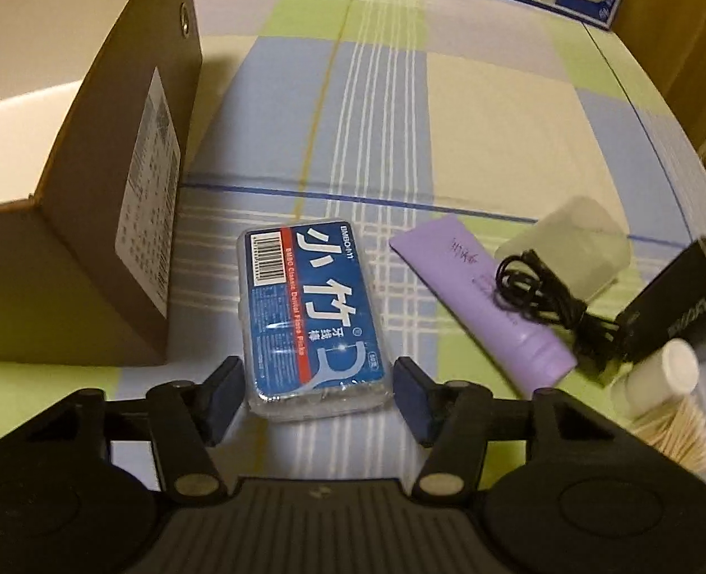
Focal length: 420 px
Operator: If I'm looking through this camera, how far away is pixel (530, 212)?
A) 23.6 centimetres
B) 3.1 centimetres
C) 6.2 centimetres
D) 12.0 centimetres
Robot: A)
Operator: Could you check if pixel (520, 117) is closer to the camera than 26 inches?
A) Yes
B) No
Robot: A)
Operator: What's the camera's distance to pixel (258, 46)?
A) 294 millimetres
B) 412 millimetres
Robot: A)
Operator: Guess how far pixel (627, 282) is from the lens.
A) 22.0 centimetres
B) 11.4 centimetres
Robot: A)
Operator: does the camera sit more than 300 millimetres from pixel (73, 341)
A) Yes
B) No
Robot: B)
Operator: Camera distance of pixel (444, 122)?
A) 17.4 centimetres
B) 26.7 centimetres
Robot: B)
